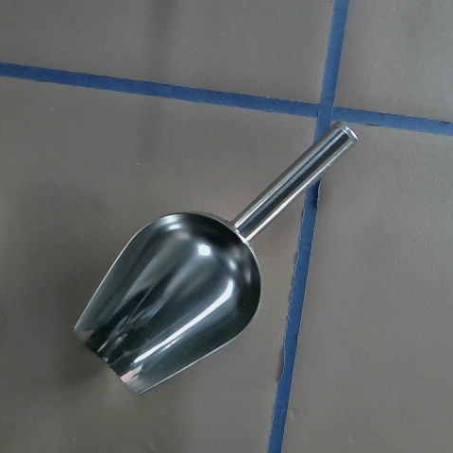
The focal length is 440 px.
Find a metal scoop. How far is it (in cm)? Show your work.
Pixel: (179, 292)
Opposite edges: (108, 363), (345, 125)
Size in the image = √((345 - 108)² + (363 - 125)²) = 336 px
Real size ≈ 23.4 cm
Distance = focal length × real size / size in the image = 440 × 23.4 / 336 = 30.6 cm
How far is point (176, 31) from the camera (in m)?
0.324
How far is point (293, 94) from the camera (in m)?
0.324
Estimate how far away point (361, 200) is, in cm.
32.7
